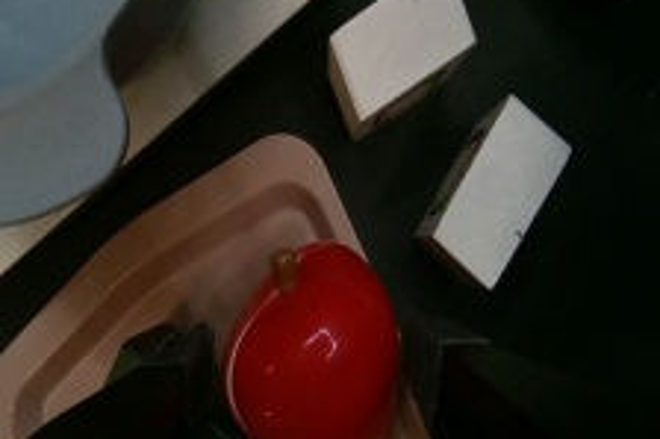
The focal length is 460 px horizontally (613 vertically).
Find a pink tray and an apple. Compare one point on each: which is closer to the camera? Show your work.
Pink tray: pixel (116, 322), depth ≈ 17.8 cm
Apple: pixel (313, 357), depth ≈ 12.1 cm
Depths: 12.1 < 17.8
Closer to the camera: apple
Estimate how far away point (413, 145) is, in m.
0.160
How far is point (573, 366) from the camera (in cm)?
15.8
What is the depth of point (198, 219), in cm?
16.5
